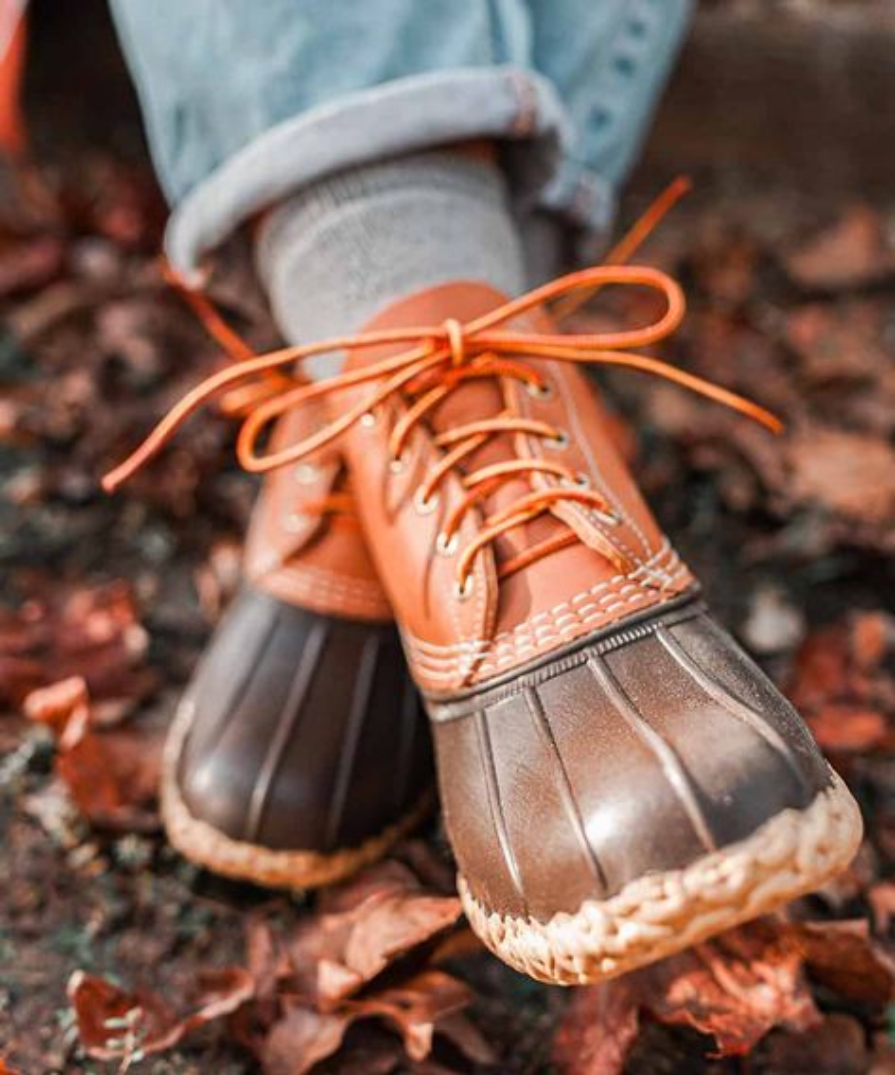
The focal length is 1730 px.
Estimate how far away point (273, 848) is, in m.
0.605
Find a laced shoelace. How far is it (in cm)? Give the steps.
Location: (438, 381)
Opposite edges: (103, 483), (772, 415)
Size in the image = √((772 − 103)² + (483 − 415)²) = 672 px
Actual size ≈ 22.4 cm
Distance = focal length × actual size ÷ size in the image = 1730 × 22.4 ÷ 672 = 57.7 cm
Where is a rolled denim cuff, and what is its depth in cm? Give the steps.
Location: (396, 135)
Opposite edges: (176, 207), (566, 123)
Size in the image = √((566 − 176)² + (207 − 123)²) = 399 px
Actual size ≈ 13.5 cm
Distance = focal length × actual size ÷ size in the image = 1730 × 13.5 ÷ 399 = 58.5 cm
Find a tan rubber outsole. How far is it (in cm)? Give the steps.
Location: (678, 899)
Opposite edges: (504, 960), (859, 831)
Size in the image = √((859 − 504)² + (960 − 831)²) = 378 px
Actual size ≈ 10.6 cm
Distance = focal length × actual size ÷ size in the image = 1730 × 10.6 ÷ 378 = 48.5 cm
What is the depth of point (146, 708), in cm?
69.9
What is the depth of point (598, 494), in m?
0.559
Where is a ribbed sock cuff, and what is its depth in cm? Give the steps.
Location: (385, 241)
Opposite edges: (263, 281), (508, 201)
Size in the image = √((508 − 263)² + (281 − 201)²) = 258 px
Actual size ≈ 8.8 cm
Distance = focal length × actual size ÷ size in the image = 1730 × 8.8 ÷ 258 = 59.0 cm
